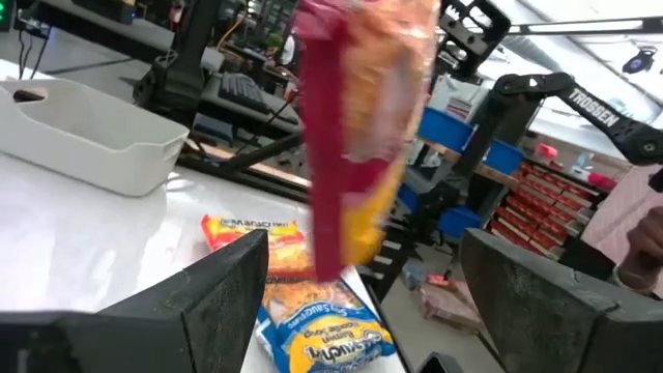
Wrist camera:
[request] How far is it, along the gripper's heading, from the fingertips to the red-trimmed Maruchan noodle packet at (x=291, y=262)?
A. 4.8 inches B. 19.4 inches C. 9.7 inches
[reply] C.
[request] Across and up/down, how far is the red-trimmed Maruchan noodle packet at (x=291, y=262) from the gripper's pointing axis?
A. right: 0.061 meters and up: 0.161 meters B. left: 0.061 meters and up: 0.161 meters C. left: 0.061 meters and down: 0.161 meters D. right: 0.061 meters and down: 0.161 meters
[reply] C.
